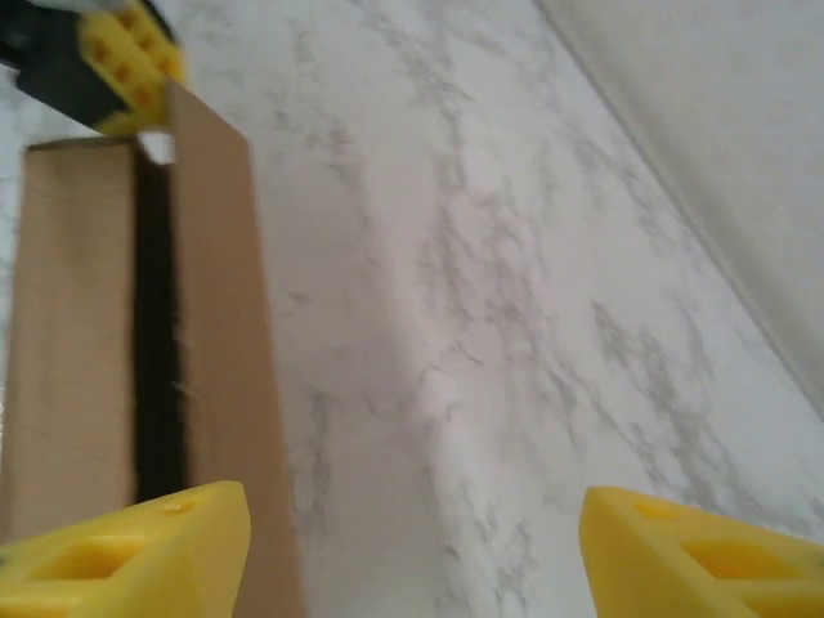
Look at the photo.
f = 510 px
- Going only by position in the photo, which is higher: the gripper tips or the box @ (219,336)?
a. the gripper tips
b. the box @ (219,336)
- b
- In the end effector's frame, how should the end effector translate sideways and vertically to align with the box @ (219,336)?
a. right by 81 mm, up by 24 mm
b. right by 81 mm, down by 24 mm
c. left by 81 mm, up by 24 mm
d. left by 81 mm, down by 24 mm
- d
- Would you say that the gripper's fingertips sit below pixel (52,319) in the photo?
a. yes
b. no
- a
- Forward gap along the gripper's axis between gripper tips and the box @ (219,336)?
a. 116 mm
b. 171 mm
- a
